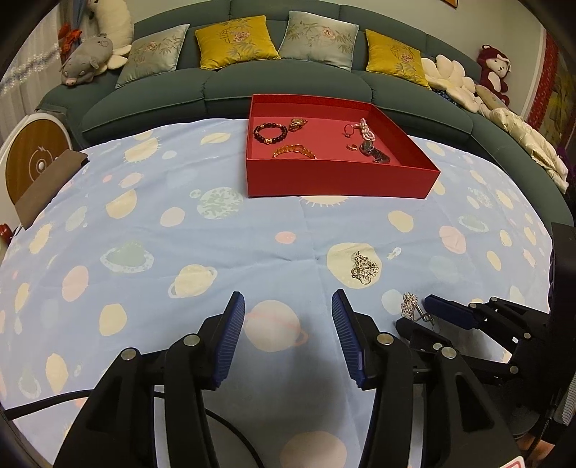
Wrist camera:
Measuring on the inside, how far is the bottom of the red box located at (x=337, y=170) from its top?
4.8 centimeters

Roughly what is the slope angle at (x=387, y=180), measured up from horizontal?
89 deg

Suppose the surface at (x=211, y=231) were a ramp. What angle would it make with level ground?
0 deg

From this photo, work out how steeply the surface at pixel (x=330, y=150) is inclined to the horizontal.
1 deg

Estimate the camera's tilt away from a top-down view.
39 deg

